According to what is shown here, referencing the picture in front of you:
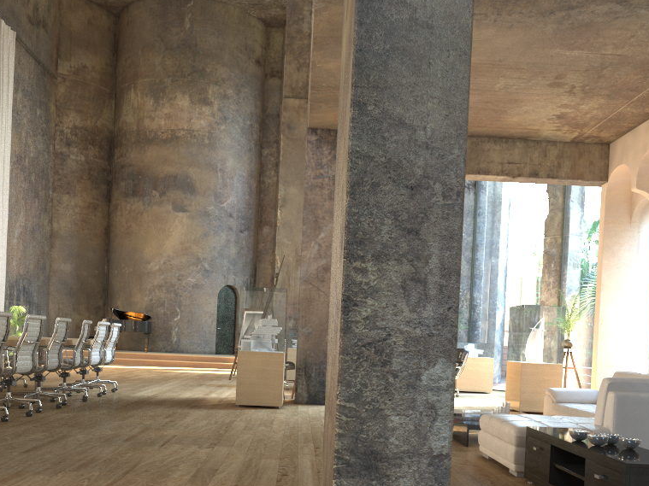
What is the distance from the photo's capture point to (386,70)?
116 inches

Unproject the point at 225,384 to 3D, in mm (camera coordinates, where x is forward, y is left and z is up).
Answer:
(13869, 1864, -2648)

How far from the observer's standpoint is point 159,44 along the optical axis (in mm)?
24894

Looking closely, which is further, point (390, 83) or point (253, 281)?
point (253, 281)

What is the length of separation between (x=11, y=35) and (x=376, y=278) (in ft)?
66.9

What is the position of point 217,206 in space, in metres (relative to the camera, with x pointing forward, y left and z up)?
(24.53, 3.43, 1.15)

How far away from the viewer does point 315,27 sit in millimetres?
7501

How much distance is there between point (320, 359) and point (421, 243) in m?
7.72

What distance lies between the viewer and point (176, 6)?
81.9ft

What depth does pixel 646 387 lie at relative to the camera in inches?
208

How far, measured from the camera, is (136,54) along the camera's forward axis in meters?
25.2

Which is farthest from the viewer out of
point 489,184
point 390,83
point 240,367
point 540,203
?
point 489,184

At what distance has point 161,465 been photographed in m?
4.85

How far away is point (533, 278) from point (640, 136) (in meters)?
23.1

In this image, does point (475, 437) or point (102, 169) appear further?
point (102, 169)

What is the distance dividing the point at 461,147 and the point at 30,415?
5948 mm

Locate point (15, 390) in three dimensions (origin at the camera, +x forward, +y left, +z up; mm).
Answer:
(10343, 4344, -2064)

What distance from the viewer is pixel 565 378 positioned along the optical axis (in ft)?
36.3

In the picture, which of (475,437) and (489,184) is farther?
(489,184)

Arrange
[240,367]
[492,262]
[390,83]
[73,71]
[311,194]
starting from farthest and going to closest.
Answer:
[492,262]
[73,71]
[311,194]
[240,367]
[390,83]

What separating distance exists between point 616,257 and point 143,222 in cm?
1674

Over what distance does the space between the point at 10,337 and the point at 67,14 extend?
18.7 meters

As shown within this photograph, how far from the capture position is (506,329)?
31.2m
